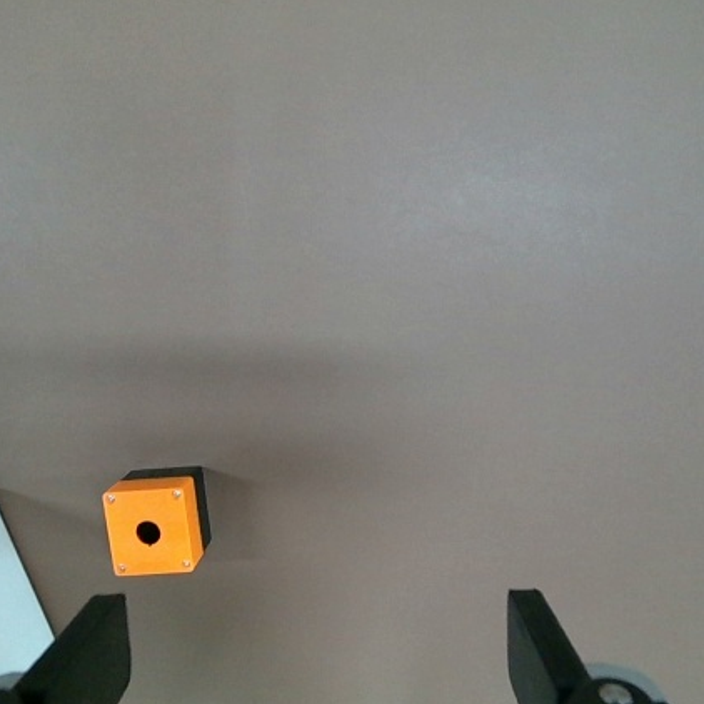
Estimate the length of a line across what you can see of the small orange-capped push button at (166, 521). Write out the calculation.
Actual size ≈ 8.8 cm
Edge pixels: (107, 527), (208, 517)
Size in pixels = sqrt((208 - 107)^2 + (527 - 517)^2) = 101 px
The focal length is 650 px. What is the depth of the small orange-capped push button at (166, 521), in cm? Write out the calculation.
Distance = focal length * actual size / size in pixels = 650 * 8.8 / 101 = 56.6 cm
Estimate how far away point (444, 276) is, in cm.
57.3
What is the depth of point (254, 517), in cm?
61.6
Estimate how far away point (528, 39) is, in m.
0.539
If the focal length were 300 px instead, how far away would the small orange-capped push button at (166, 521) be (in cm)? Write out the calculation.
Distance = focal length * actual size / size in pixels = 300 * 8.8 / 101 = 26.1 cm
